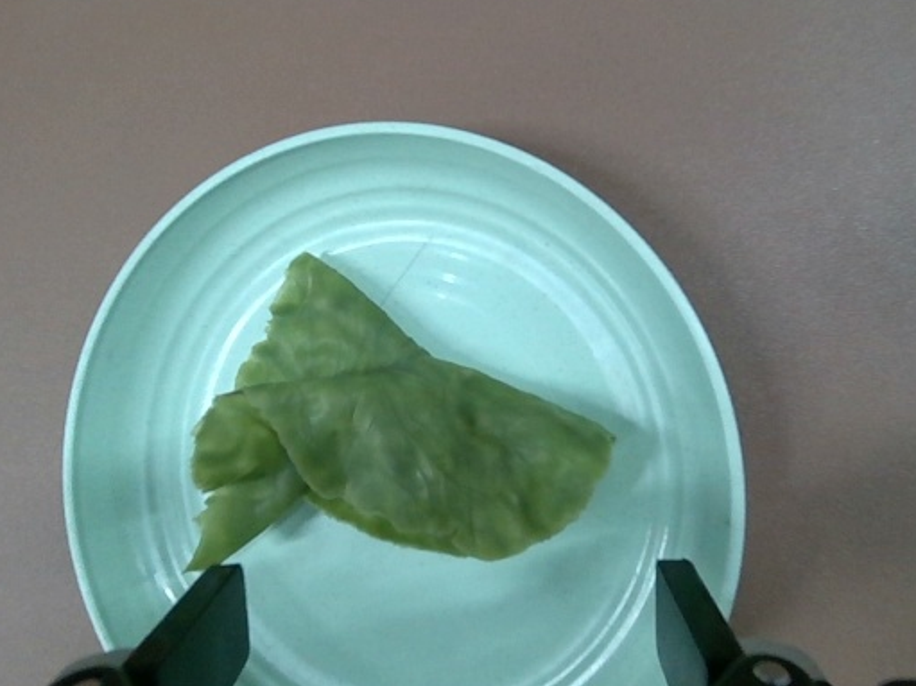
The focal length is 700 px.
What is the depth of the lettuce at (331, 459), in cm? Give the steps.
Actual size ≈ 8.2 cm
Opposite edges: (223, 396), (498, 558)
Size in pixels = √((498 - 223)² + (558 - 396)²) = 319 px
Distance from the camera = focal length × actual size / size in pixels = 700 × 8.2 / 319 = 18.0 cm
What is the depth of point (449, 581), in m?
0.203
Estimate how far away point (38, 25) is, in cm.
25.3
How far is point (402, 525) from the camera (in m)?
0.171
